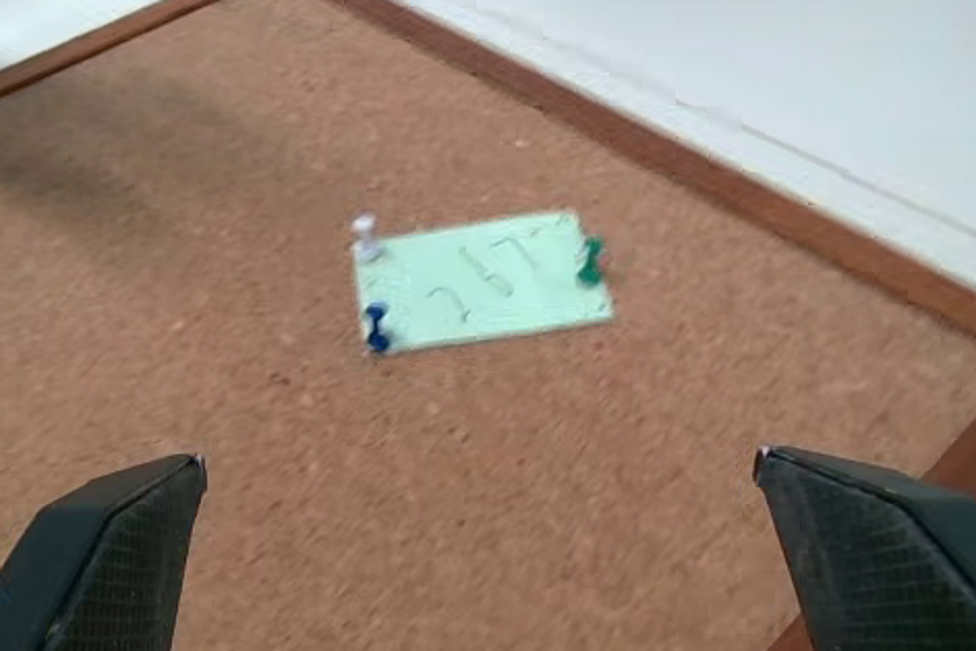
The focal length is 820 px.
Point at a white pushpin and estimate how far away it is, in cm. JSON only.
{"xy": [365, 247], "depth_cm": 26.4}
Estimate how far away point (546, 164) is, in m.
0.289
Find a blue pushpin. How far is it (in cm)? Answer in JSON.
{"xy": [376, 312], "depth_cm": 24.4}
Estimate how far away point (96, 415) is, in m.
0.232
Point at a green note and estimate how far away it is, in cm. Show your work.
Pixel: (496, 278)
Endpoints: (360, 301), (585, 265)
Apparent size = √((585 − 360)² + (301 − 265)²) = 228 px
True size ≈ 7.1 cm
Distance from the camera = focal length × true size / apparent size = 820 × 7.1 / 228 = 25.5 cm
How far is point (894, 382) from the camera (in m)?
0.220
